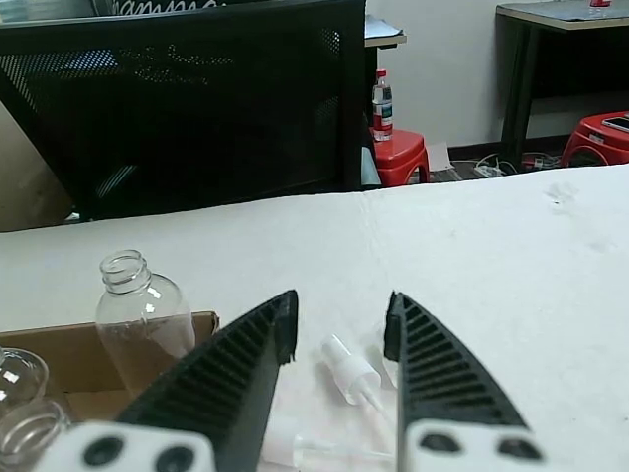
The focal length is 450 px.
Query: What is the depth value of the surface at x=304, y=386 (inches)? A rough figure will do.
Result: Somewhere near 11in.
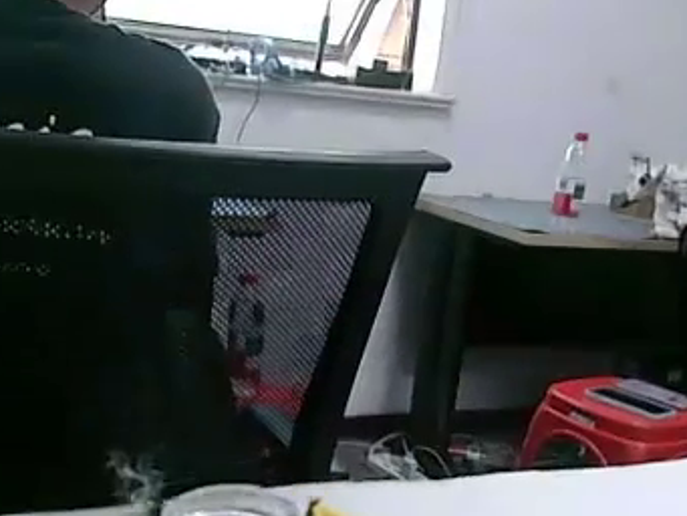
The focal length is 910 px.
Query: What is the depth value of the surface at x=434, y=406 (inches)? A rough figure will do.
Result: Somewhere near 81in.
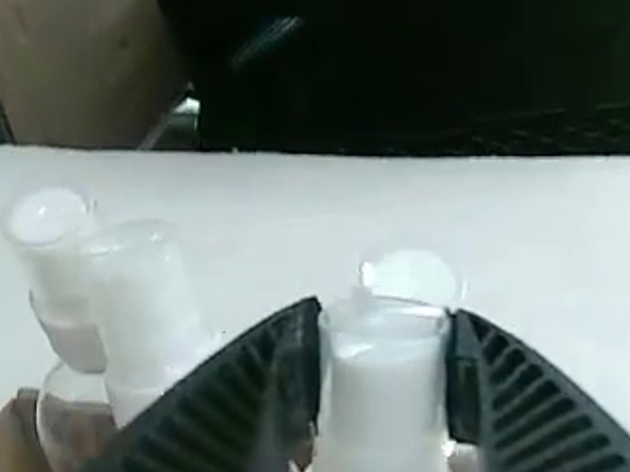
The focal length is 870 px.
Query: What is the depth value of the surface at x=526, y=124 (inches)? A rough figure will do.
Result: Somewhere near 22in.
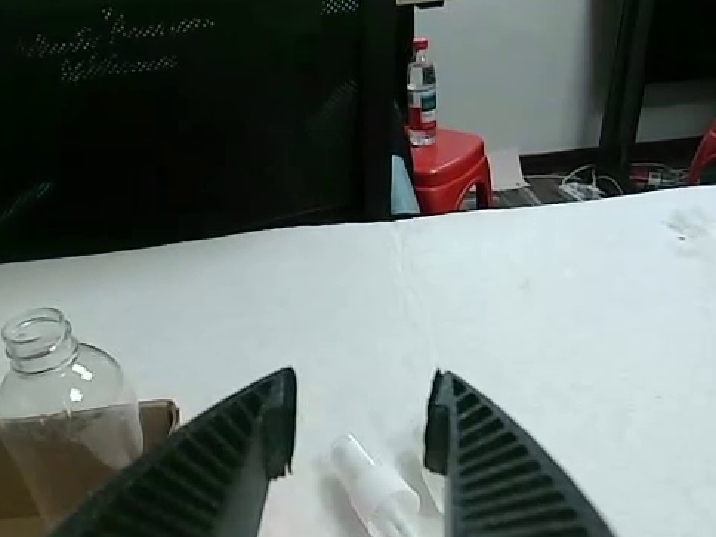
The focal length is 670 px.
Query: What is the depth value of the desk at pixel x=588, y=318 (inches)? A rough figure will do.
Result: Somewhere near 14in.
